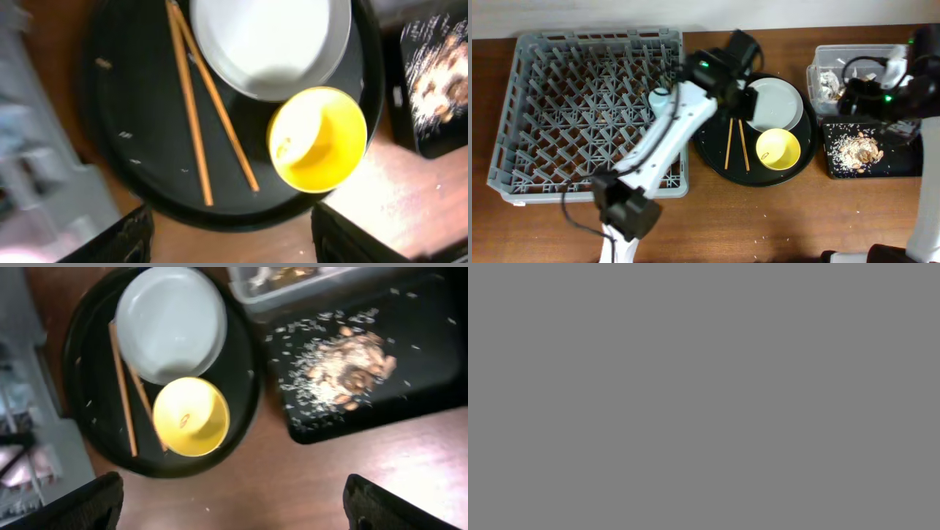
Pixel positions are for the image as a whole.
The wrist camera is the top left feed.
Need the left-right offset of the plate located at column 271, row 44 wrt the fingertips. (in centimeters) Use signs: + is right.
+4.5
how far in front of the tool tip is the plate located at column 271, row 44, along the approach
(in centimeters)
23.5
